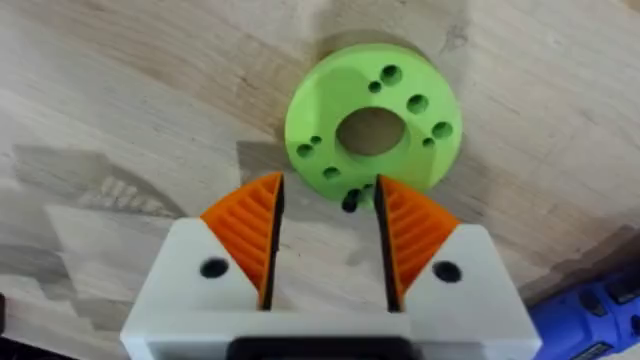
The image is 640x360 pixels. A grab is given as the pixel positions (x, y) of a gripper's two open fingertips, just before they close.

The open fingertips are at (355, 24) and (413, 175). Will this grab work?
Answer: Yes

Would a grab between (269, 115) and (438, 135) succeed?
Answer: No

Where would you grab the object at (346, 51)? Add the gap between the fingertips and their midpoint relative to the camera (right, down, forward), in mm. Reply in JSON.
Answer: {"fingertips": [[332, 35], [386, 182]], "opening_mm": 87, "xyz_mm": [20, -30, 190]}

